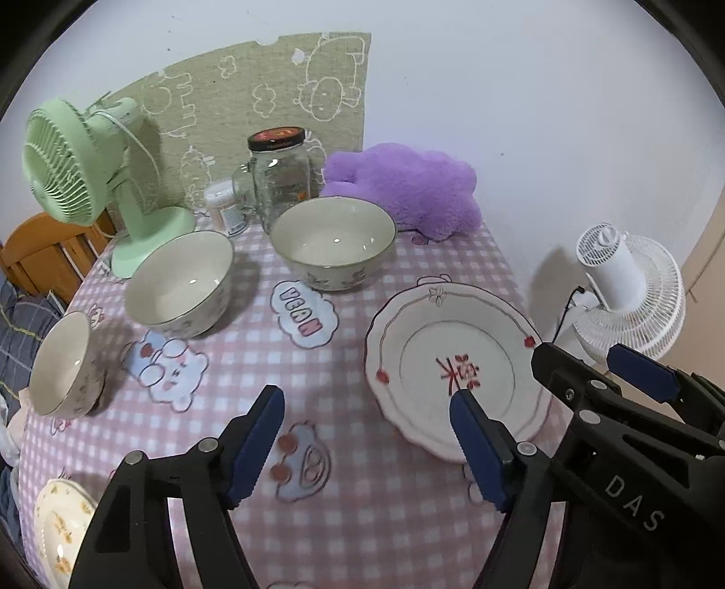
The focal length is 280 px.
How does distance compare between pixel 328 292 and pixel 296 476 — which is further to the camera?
pixel 328 292

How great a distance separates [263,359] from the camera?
24.6cm

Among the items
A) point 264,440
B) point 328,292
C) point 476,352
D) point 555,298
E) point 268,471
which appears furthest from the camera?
point 555,298

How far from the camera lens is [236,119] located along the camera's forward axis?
1.000 feet

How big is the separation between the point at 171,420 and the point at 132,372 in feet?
0.28

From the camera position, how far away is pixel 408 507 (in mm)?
173

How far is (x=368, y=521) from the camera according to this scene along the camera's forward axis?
166 mm

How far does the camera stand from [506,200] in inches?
16.77

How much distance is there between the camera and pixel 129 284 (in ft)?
0.67

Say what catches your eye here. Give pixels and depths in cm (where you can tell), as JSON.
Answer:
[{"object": "pink checked tablecloth", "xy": [362, 512], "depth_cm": 17.0}, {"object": "small patterned plate", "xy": [59, 521]}, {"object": "small white container", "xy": [224, 206], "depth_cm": 31.8}, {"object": "black lid", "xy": [276, 140], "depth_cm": 25.3}, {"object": "purple plush cushion", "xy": [408, 185], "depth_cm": 31.9}, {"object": "green desk fan", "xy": [86, 176]}]

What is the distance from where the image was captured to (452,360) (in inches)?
9.78

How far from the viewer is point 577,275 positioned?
1.862 feet

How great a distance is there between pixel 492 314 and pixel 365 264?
0.453 feet

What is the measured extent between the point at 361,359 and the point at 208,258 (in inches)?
7.47

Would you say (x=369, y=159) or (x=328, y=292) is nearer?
(x=328, y=292)

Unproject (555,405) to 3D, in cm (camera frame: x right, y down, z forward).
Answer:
(19.2, 9.0, 22.3)

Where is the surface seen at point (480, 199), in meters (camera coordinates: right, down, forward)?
(0.202, -0.206, 0.428)

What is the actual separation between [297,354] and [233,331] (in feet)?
0.25
